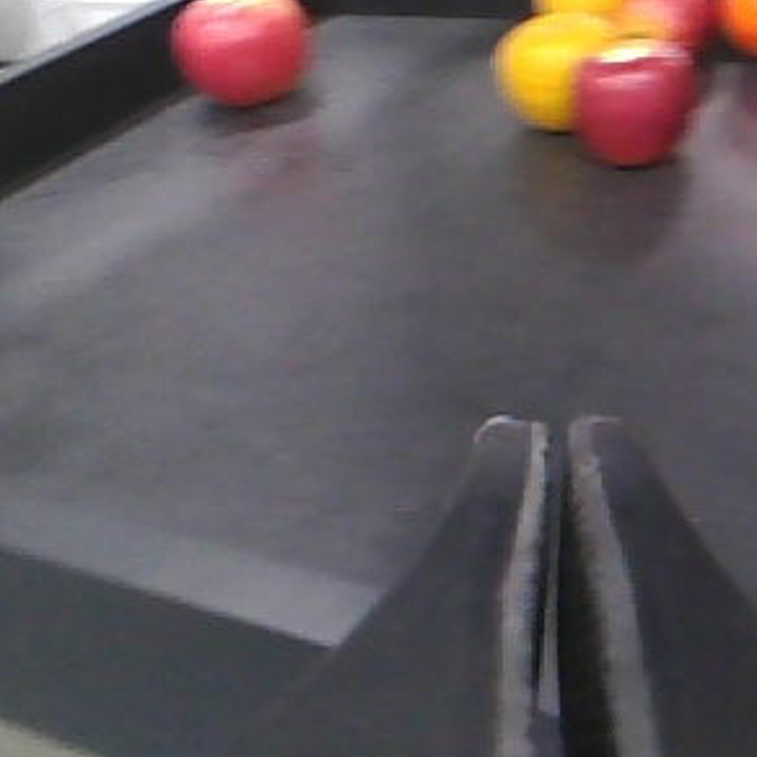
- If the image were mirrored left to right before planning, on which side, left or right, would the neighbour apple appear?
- left
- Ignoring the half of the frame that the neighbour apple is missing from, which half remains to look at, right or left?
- right
